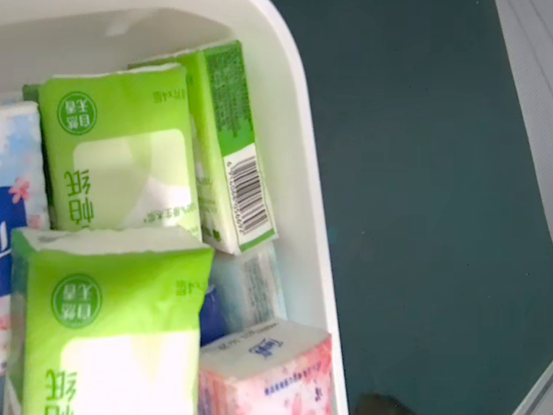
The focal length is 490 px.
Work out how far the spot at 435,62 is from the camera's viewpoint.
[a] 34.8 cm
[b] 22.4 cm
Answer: a
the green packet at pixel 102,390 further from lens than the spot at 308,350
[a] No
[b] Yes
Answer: a
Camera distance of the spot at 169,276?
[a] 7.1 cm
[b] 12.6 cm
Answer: b
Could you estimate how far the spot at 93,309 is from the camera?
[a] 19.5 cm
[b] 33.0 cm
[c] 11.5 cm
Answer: c
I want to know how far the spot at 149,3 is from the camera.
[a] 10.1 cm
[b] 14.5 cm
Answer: b
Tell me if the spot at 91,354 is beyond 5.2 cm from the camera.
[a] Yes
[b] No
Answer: a
